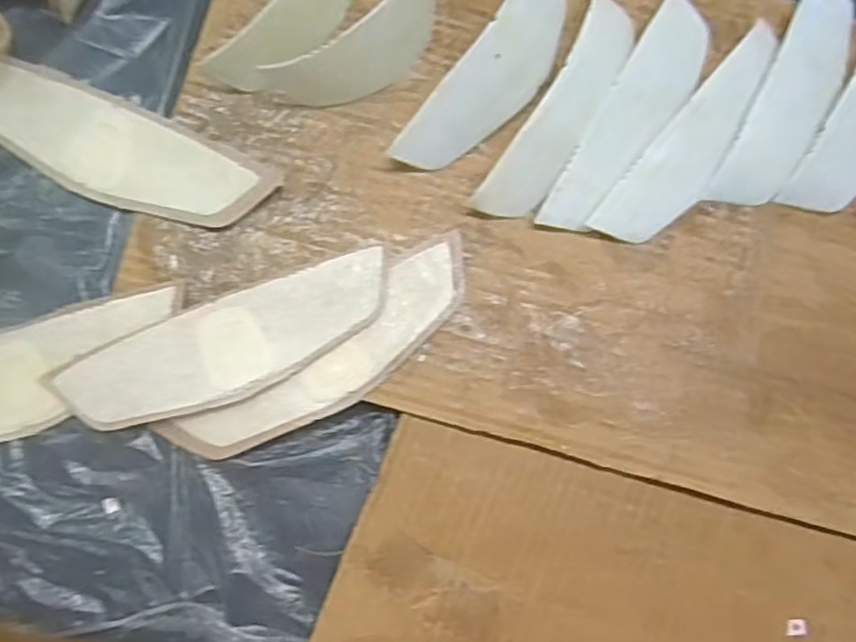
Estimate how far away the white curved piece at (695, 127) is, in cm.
37.2
